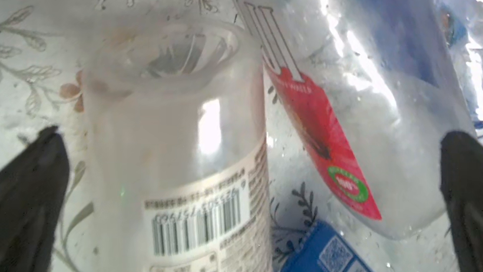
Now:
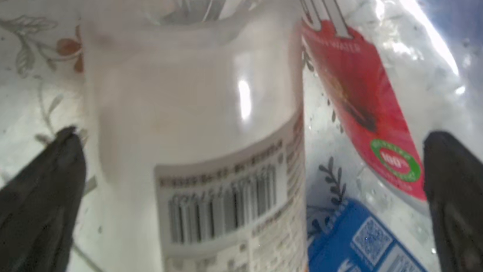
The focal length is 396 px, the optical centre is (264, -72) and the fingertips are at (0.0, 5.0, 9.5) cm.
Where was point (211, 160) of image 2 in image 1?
[186, 186]
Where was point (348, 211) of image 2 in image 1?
[317, 231]
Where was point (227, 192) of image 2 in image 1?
[198, 212]
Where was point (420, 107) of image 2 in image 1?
[365, 139]
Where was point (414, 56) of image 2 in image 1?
[357, 97]
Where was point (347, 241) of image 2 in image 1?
[315, 258]
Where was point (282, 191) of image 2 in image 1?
[245, 211]
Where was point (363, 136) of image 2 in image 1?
[322, 163]
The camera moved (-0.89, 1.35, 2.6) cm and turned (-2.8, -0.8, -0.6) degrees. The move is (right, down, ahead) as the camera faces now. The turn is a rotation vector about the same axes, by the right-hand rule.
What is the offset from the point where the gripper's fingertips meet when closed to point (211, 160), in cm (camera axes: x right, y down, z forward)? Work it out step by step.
Match in image 1: (186, 186)
Lens distortion: small, but non-square pixels can throw off triangulation
Depth by eye ≈ 8.9 cm
Right of the camera ≈ -1.2 cm
Down from the camera ≈ 4.9 cm
Offset = (right, down, depth) - fingertips = (-1.2, 4.9, 8.9) - (0.0, 5.0, 9.5) = (-1.2, -0.1, -0.6) cm
Between the fingers? yes
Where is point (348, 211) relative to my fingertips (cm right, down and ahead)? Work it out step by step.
Match in image 1: (317, 231)
Lens distortion: small
With the camera's turn undone = (317, 231) rotated by (2.8, 0.8, 0.6) degrees = (318, 202)
Disparity in x = 318 - 348 = -30 px
Pixels from centre = 318 - 264 = 54 px
Depth = (focal length × move right - pixels from centre × move ahead) / disparity = (396 × (-0.89) - 54 × 2.6) / (-30) = (-352.44 - 140.4) / (-30) = -492.84 / (-30) = 16.4 cm
Right of the camera ≈ 3.5 cm
Down from the camera ≈ 11.0 cm
Offset = (right, down, depth) - fingertips = (3.5, 11.0, 16.4) - (0.0, 5.0, 9.5) = (3.5, 6.0, 6.9) cm
Between the fingers? no
